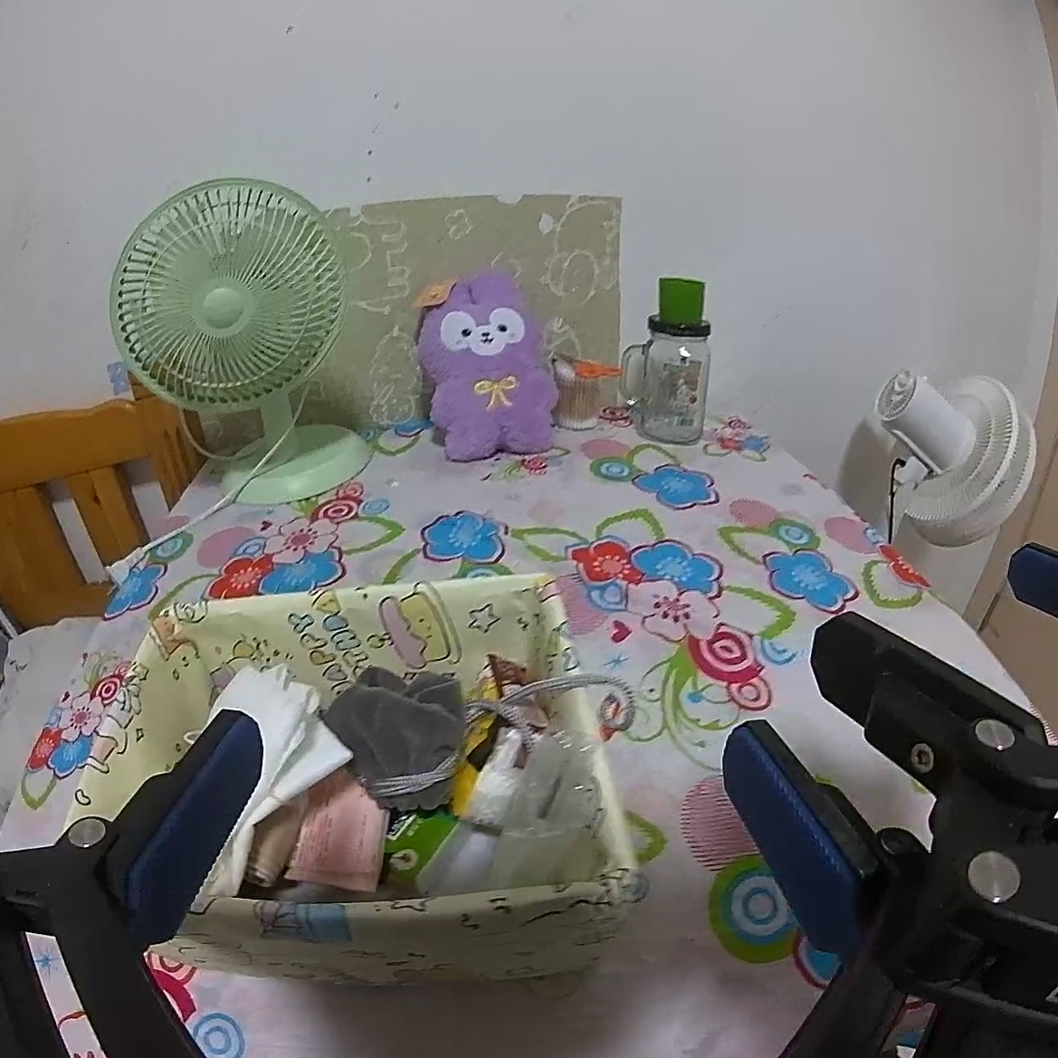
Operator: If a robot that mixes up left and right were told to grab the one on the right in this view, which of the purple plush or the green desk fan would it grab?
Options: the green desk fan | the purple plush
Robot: the green desk fan
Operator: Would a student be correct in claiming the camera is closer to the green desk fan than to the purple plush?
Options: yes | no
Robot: yes
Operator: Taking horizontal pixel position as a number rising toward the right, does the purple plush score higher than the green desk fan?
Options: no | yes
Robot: yes
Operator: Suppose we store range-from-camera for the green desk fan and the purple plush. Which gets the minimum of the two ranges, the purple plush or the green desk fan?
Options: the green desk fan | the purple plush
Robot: the green desk fan
